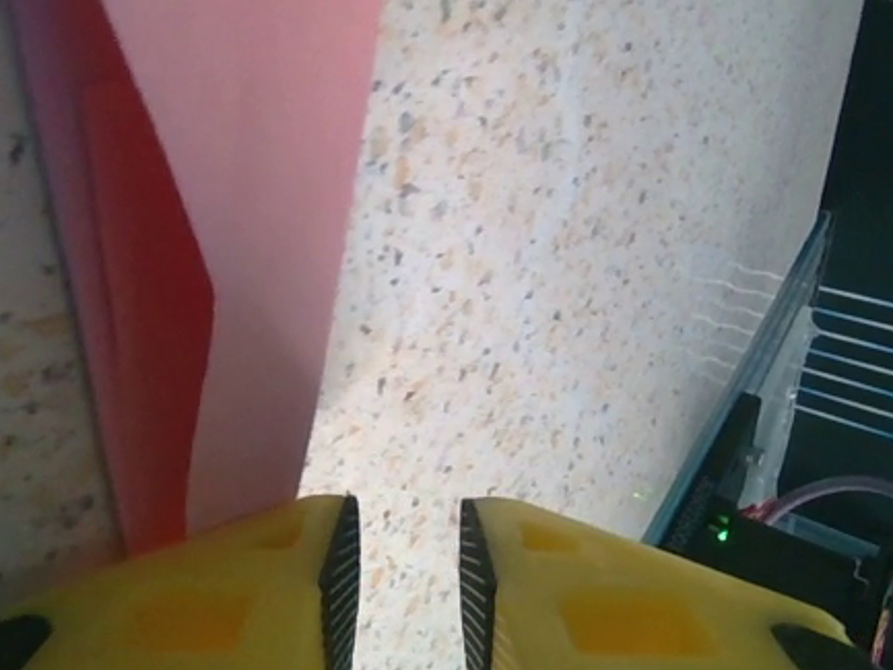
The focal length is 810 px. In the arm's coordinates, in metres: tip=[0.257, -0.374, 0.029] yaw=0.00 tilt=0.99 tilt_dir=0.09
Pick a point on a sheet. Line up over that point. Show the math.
Sheet: pixel (254, 56)
Spot straight below the gripper: (299, 482)
Gap right in the picture: about -0.002 m
Gap up in the picture: about 0.054 m
Picture right, in the arm's axes = (cos(yaw), sin(yaw)) = (cos(0.00), sin(0.00)) = (1.000, 0.000)
Picture up, in the arm's axes = (-sin(yaw), cos(yaw)) = (0.000, 1.000)
Move = gap right * picture right + gap up * picture up = -0.002 * (1.000, 0.000) + 0.054 * (0.000, 1.000) = (-0.002, 0.054) m
Goal = tip + move = (0.257, -0.374) + (-0.002, 0.054) = (0.255, -0.320) m
Length of the move = sqrt((-0.002)^2 + 0.054^2) = 0.054 m
Lined up before moving (within 0.02 m)? 0.054 >= 0.02, so no
